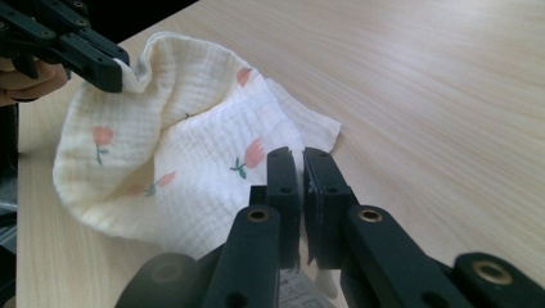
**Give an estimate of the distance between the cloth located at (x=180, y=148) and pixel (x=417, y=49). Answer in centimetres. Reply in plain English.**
Straight line: 24.2 cm.

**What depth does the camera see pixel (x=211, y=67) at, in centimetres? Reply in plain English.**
Looks like 20.4 cm.

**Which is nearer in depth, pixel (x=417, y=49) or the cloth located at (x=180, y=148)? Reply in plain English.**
Pretty sure it's the cloth located at (x=180, y=148).

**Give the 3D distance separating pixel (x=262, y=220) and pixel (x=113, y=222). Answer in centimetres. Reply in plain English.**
Roughly 17.2 cm.

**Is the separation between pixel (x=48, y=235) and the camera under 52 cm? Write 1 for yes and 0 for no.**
1

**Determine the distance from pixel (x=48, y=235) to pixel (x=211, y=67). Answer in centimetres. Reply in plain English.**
20.1 cm

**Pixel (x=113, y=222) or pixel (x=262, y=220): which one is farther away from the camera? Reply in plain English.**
The more distant is pixel (x=113, y=222).

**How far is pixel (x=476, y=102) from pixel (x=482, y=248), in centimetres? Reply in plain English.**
It comes to 12.1 cm.

